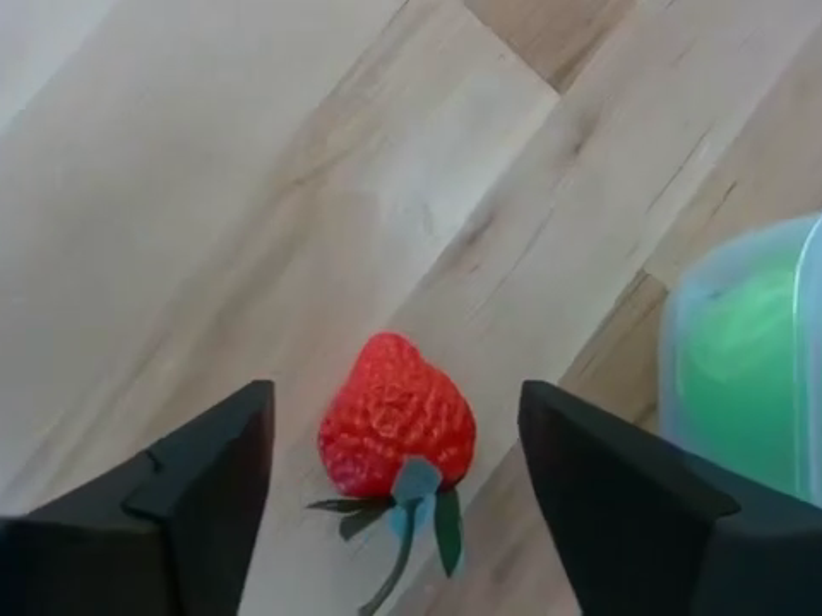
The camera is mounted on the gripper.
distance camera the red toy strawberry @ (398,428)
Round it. 0.11 m
